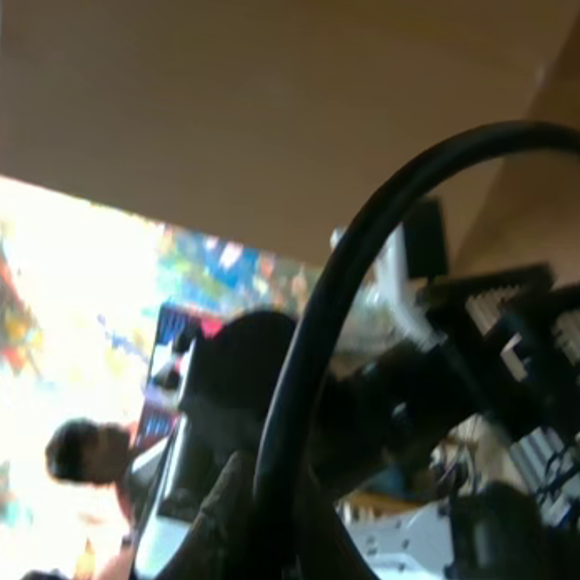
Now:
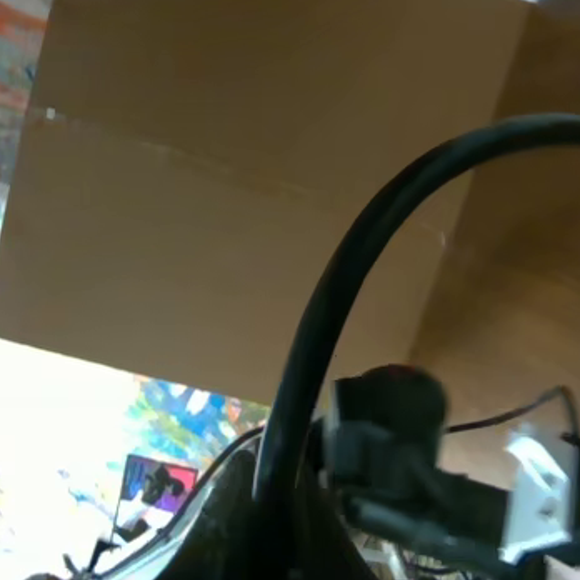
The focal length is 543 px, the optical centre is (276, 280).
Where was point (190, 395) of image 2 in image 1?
[223, 249]
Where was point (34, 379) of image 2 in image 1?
[65, 226]
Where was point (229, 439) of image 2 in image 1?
[261, 293]
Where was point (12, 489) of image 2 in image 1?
[51, 332]
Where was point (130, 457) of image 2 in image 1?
[164, 306]
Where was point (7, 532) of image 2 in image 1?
[51, 369]
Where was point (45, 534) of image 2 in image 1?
[86, 373]
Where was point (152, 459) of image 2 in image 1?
[185, 309]
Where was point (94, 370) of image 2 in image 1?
[125, 220]
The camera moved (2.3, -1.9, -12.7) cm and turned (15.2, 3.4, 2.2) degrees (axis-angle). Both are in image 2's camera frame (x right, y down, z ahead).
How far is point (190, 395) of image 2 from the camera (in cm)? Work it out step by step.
Match in image 1: (223, 249)
Lens distortion: small
With the camera's turn undone = (223, 249) rotated by (-15.2, -3.4, -2.2) degrees = (190, 398)
Parallax in y = 398 - 395 = 3 px, too small to triangulate
Depth ≈ 250.8 cm
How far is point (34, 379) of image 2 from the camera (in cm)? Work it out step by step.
Match in image 1: (65, 226)
Lens distortion: small
With the camera's turn undone = (65, 226) rotated by (-15.2, -3.4, -2.2) degrees = (25, 381)
Parallax in x = 25 - 34 = -9 px, too small to triangulate
Depth ≈ 241.1 cm
